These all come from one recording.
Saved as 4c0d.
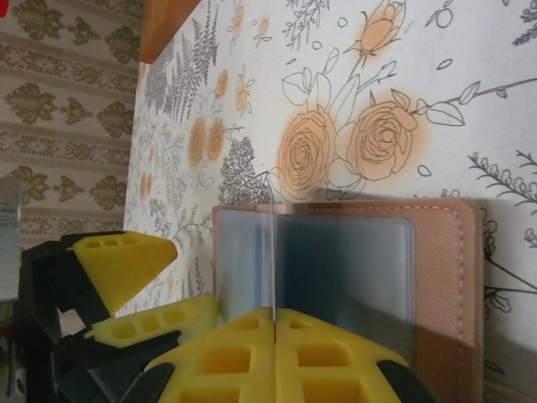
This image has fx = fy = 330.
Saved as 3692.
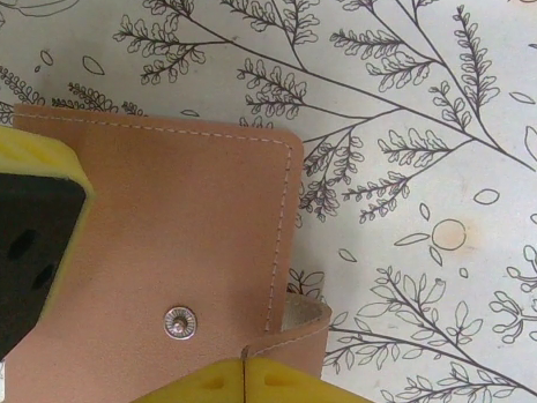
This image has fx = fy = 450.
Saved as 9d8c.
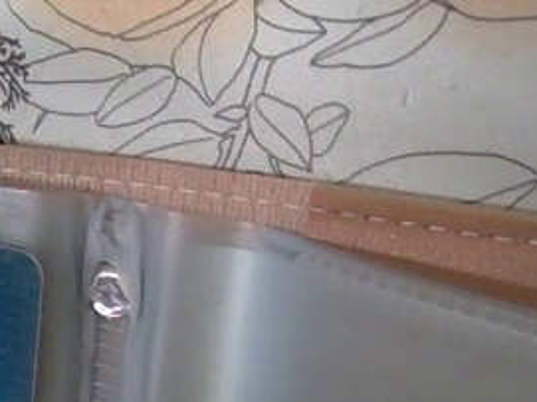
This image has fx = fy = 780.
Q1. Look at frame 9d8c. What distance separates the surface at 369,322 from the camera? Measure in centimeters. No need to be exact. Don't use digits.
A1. nine centimetres

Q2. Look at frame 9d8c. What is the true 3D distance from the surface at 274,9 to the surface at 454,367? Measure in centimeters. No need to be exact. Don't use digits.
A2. four centimetres

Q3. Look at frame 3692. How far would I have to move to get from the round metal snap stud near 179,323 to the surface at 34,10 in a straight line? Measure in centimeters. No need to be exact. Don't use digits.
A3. nine centimetres

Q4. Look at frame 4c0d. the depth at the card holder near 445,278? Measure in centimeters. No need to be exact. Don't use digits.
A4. eight centimetres

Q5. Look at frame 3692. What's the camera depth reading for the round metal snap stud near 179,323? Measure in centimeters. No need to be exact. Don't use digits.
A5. twelve centimetres

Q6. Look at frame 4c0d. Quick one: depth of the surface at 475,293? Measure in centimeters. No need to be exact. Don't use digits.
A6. seven centimetres

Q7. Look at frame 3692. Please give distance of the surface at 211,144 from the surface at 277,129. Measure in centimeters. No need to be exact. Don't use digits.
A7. two centimetres

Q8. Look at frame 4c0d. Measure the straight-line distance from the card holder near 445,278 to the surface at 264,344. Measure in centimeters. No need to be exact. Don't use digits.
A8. five centimetres

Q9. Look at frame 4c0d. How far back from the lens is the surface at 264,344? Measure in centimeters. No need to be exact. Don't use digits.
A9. seven centimetres

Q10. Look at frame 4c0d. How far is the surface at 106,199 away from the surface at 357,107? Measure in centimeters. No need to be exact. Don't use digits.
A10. sixty-one centimetres

